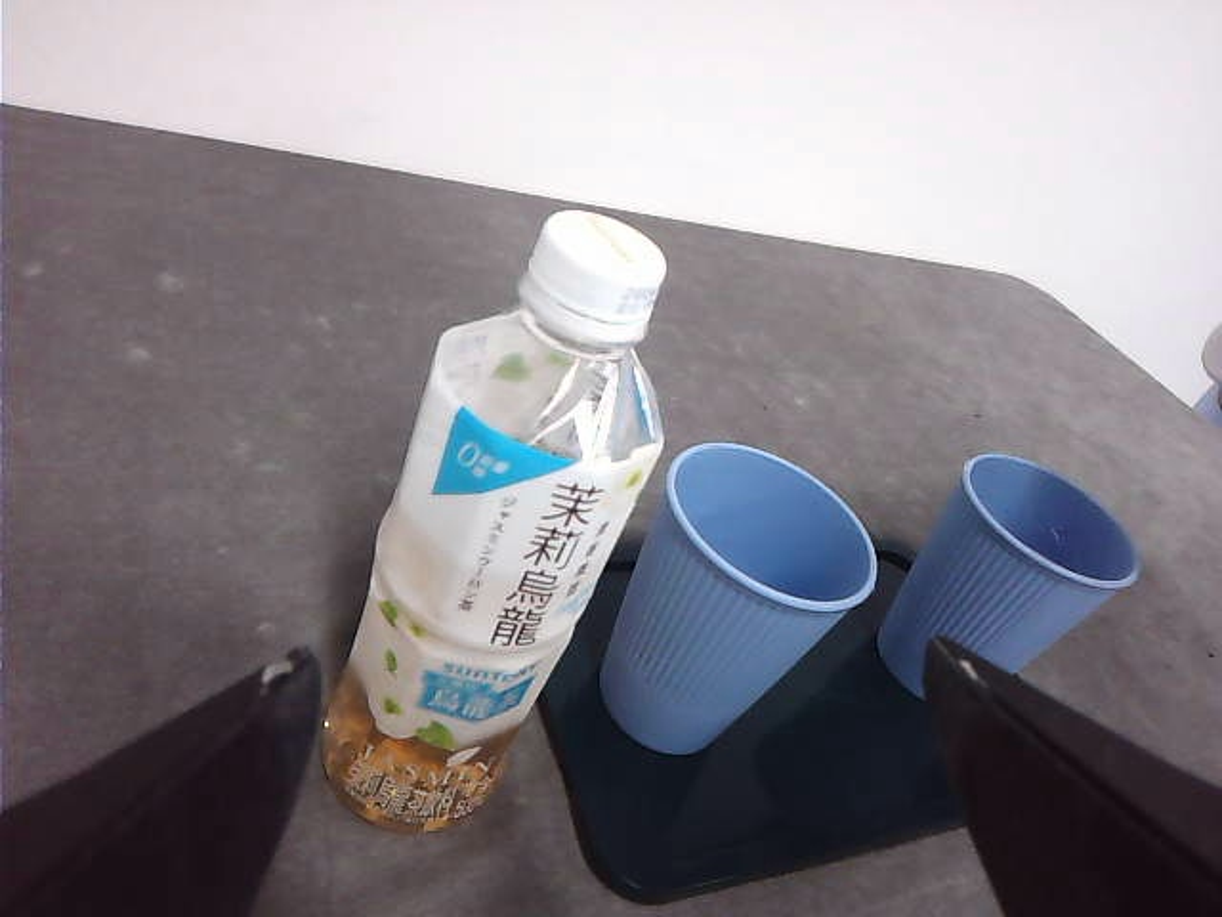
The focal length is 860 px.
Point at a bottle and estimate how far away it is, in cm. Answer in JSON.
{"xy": [537, 438], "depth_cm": 20.0}
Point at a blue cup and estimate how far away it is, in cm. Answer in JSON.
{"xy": [757, 558], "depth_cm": 36.3}
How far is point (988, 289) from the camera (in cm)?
101.9
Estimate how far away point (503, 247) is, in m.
0.664
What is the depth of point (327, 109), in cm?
65.2
